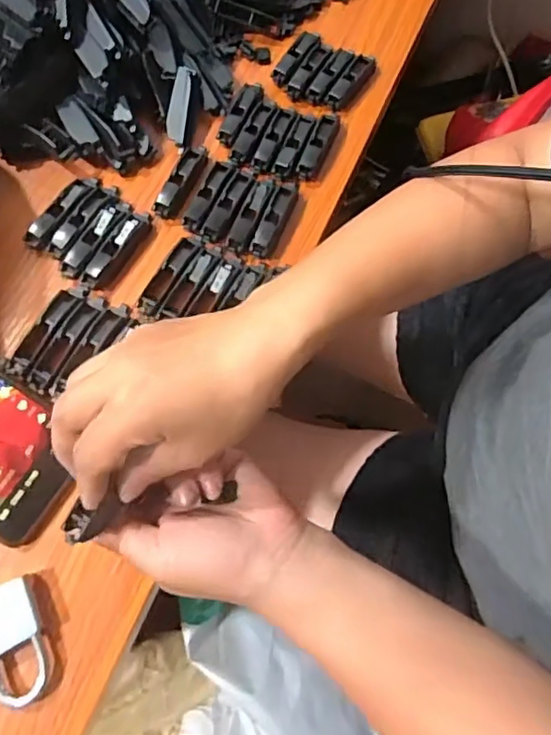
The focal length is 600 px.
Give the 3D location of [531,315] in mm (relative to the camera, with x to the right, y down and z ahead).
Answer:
(206, -45, 476)

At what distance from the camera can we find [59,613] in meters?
0.407

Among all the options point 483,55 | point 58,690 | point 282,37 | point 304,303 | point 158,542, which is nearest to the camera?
point 304,303

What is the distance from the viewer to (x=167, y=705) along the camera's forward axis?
0.814 meters

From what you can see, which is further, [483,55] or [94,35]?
[483,55]

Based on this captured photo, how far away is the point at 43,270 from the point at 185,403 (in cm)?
24.4

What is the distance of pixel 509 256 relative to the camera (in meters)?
0.357

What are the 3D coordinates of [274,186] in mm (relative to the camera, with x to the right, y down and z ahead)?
(-1, -152, 475)

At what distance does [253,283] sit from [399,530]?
23.7 cm

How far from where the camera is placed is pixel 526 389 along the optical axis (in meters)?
0.387

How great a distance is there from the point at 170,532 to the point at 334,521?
23.0 centimetres

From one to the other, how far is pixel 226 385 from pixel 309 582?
12.0 cm

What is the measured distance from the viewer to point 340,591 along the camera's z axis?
0.342 meters

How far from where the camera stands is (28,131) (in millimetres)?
459

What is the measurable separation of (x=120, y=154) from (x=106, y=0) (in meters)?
0.137

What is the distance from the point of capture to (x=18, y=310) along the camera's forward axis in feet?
1.489

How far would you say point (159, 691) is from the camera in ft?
2.593

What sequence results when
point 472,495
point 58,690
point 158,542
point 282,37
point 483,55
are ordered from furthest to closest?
point 483,55 → point 282,37 → point 472,495 → point 58,690 → point 158,542

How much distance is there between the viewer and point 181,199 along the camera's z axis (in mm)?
466

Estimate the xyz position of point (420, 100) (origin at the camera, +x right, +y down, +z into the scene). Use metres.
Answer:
(0.261, -0.476, 0.984)

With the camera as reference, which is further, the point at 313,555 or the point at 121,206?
the point at 121,206

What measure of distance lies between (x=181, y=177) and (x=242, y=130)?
2.57 inches

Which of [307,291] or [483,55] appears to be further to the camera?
[483,55]
